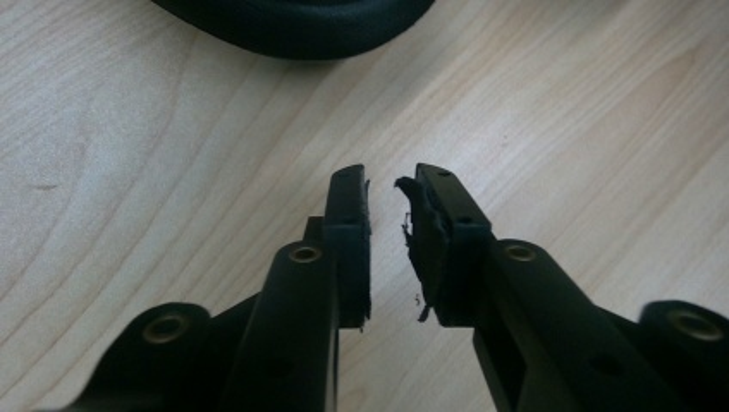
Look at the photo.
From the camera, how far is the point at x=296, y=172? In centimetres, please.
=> 12.8 centimetres
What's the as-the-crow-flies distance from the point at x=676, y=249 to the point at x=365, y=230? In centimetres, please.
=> 15.2 centimetres
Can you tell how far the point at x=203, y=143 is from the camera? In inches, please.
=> 4.8 inches
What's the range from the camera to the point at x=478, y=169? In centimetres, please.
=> 14.0 centimetres
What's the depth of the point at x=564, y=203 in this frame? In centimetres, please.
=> 14.6 centimetres
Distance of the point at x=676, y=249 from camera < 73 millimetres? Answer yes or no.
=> No
